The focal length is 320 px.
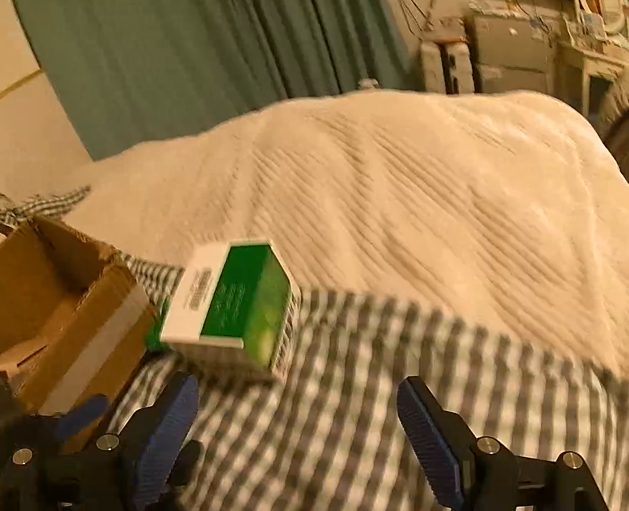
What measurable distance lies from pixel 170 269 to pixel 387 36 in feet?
6.703

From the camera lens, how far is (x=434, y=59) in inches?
54.85

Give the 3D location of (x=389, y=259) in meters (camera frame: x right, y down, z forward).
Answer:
(0.070, 0.003, 0.298)

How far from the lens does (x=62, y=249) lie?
309 millimetres

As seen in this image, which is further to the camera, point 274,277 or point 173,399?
point 274,277

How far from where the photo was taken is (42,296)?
0.341 m

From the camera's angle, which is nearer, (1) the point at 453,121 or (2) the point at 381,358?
(2) the point at 381,358

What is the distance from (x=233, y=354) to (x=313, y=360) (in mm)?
67

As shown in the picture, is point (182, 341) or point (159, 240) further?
point (159, 240)

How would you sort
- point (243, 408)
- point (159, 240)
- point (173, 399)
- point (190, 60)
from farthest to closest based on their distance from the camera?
point (190, 60), point (159, 240), point (243, 408), point (173, 399)

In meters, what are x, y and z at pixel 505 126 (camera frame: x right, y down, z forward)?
(0.268, -0.188, 0.375)

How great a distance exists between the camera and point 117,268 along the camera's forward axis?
242mm

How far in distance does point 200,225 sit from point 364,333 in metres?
0.301

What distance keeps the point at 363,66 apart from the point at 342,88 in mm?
243

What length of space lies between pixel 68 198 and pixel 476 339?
0.908m

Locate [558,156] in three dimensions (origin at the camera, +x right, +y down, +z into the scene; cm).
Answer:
(32.0, -14.0, 32.4)

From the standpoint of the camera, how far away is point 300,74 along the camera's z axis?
7.009 ft

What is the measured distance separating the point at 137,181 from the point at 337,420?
0.614 m

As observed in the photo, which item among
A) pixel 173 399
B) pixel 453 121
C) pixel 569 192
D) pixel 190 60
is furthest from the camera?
pixel 190 60

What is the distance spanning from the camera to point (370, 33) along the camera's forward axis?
1724mm

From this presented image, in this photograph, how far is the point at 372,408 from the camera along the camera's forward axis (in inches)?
8.00

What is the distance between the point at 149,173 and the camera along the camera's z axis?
602 mm

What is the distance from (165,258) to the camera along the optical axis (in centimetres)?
42.5
